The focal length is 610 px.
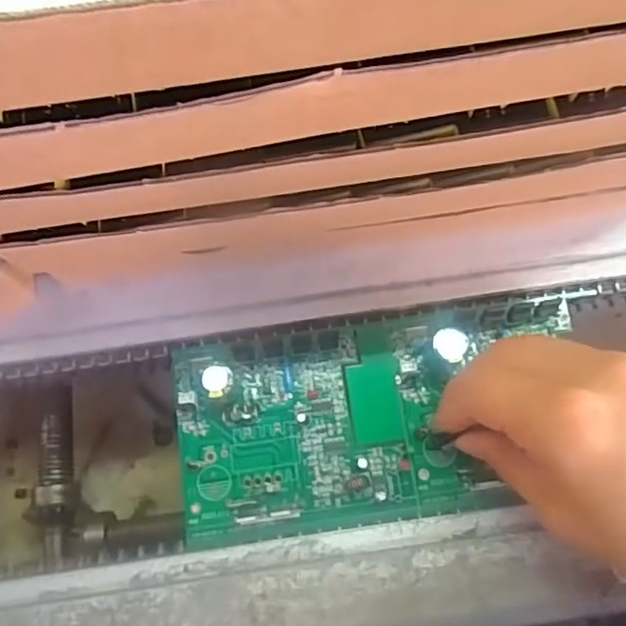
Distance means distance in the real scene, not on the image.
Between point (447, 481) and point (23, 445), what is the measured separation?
0.920 feet

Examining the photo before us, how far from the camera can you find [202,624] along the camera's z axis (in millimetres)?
268

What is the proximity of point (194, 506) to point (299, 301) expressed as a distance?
11.2 centimetres

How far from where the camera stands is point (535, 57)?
18.1cm

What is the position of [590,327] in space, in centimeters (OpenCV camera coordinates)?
(20.0, 1.1, 43.8)

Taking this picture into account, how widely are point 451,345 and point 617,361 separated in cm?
8.7

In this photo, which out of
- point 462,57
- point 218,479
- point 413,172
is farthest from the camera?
point 218,479

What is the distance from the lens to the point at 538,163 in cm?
25.9

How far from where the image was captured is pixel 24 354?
12.37 inches

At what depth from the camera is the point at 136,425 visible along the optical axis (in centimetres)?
40.9

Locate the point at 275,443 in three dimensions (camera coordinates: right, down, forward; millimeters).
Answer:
(-18, 65, 302)

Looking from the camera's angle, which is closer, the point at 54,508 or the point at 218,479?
the point at 218,479

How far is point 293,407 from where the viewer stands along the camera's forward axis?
306 mm

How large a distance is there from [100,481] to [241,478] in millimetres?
145

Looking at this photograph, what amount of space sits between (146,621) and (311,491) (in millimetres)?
92

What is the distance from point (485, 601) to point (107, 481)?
0.810 ft

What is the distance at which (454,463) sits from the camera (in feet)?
0.971

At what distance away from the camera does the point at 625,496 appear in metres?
0.196

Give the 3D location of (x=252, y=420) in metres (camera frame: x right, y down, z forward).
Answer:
(-0.030, 0.054, 0.305)

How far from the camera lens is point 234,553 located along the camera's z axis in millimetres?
281

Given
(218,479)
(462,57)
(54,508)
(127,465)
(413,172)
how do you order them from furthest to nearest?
(127,465), (54,508), (218,479), (413,172), (462,57)

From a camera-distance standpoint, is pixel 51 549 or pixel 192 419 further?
pixel 51 549
